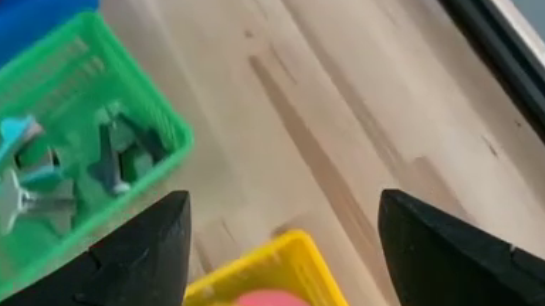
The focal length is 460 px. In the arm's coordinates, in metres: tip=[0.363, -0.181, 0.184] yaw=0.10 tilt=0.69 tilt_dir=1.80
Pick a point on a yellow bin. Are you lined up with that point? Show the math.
Yellow bin: at (285, 265)
Going straight down, the gripper lands at: (296, 251)
Offset right in the image ≈ -0.007 m
Offset up in the image ≈ -0.006 m
Image right, in the arm's axes = (cos(yaw), sin(yaw)) = (cos(0.10), sin(0.10)) = (0.995, 0.100)
Image up, in the arm's axes = (-sin(yaw), cos(yaw)) = (-0.100, 0.995)
Move = offset right × image right + offset up × image up = -0.007 × (0.995, 0.100) + (-0.006) × (-0.100, 0.995) = (-0.006, -0.007) m
Target = tip + move = (0.363, -0.181) + (-0.006, -0.007) = (0.357, -0.188) m
Length of the move = √((-0.006)² + (-0.007)²) = 0.009 m
Lined up (within 0.02 m)? 0.009 < 0.02, so yes
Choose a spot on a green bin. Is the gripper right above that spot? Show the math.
Green bin: at (77, 74)
Going straight down, the gripper lands at: (296, 251)
Offset right in the image ≈ -0.144 m
Offset up in the image ≈ 0.118 m
Image right, in the arm's axes = (cos(yaw), sin(yaw)) = (cos(0.10), sin(0.10)) = (0.995, 0.100)
Image up, in the arm's axes = (-sin(yaw), cos(yaw)) = (-0.100, 0.995)
Move = offset right × image right + offset up × image up = -0.144 × (0.995, 0.100) + 0.118 × (-0.100, 0.995) = (-0.155, 0.103) m
Target = tip + move = (0.363, -0.181) + (-0.155, 0.103) = (0.208, -0.078) m
Length of the move = √((-0.155)² + 0.103²) = 0.186 m
Lined up (within 0.02 m)? 0.186 ≥ 0.02, so no
